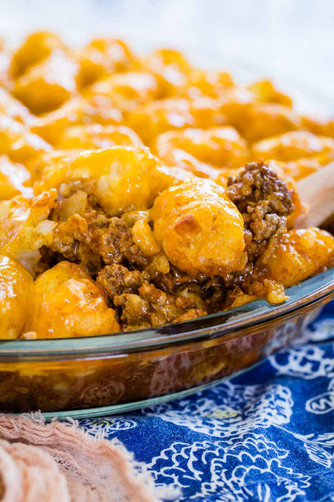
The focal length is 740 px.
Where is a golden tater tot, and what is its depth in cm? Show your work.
Location: (113, 176)
Edge pixels: (45, 171), (172, 181)
Size in the image = sqrt((172 - 45)^2 + (181 - 171)^2) = 127 px
Real size ≈ 3.7 cm
Distance = focal length * real size / size in the image = 740 * 3.7 / 127 = 21.6 cm
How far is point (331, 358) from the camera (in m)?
0.249
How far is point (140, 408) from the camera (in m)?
0.221
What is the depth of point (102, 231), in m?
0.208
